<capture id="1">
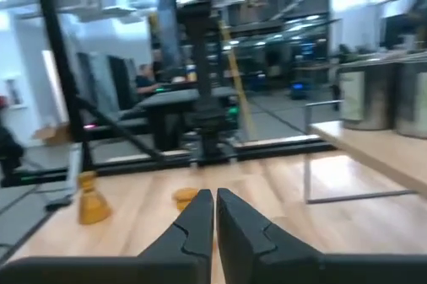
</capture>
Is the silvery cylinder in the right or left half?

right

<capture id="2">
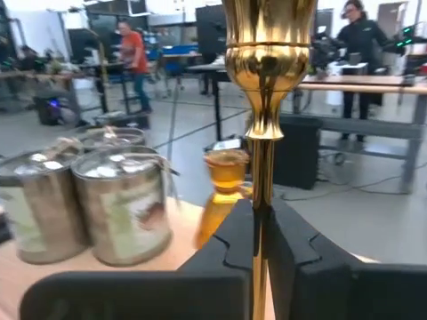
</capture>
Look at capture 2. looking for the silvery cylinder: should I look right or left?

left

